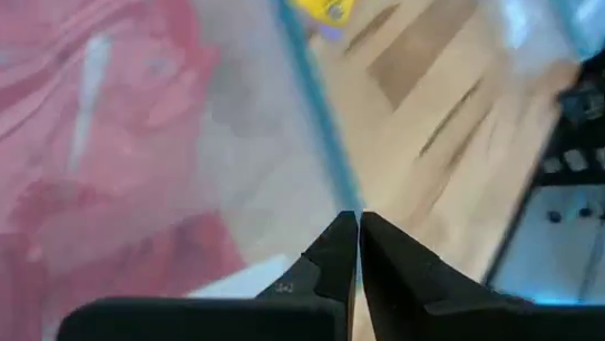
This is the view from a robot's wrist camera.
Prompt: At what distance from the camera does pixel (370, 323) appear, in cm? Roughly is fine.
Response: 27 cm.

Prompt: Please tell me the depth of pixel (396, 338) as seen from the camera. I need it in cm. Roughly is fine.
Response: 7 cm.

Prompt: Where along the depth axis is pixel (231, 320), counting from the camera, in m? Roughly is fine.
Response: 0.04 m.

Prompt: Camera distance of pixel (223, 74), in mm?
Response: 229 mm.

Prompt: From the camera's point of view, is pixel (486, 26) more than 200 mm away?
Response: Yes.

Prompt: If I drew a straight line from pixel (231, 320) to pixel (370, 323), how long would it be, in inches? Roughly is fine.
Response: 10 in.

